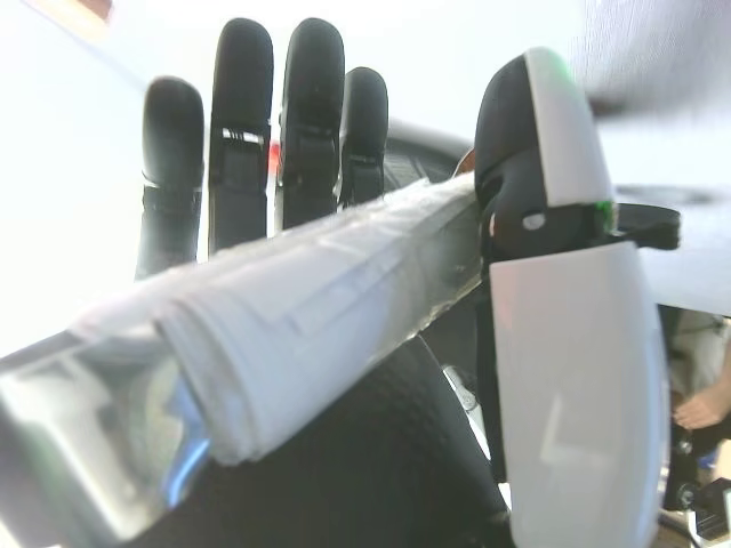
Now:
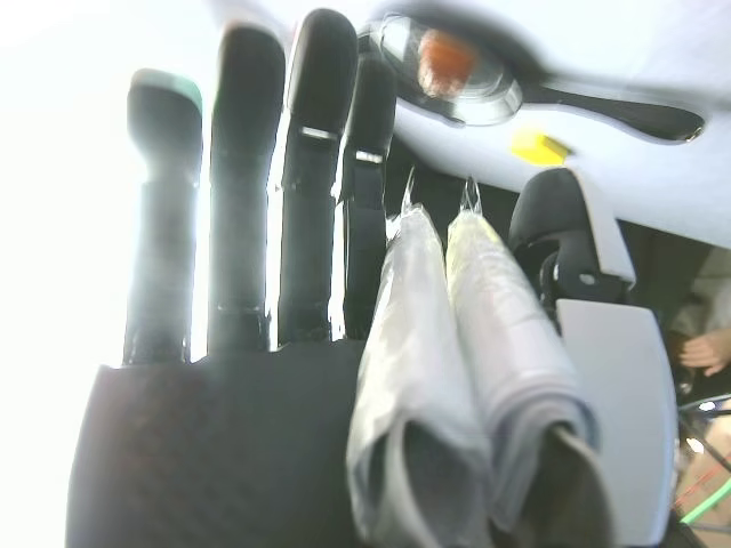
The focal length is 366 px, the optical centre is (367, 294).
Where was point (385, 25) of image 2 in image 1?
hidden
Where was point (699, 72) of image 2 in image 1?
[671, 170]
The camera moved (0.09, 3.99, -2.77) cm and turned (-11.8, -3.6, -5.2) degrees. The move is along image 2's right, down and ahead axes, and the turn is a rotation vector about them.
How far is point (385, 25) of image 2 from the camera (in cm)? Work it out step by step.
Same point in image 1: hidden, so can't triangulate
Depth by eye ≈ 28.7 cm
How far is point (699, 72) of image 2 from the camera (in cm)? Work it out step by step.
Same point in image 1: (671, 170)
Lens distortion: too large to triangulate
Depth by eye ≈ 21.2 cm
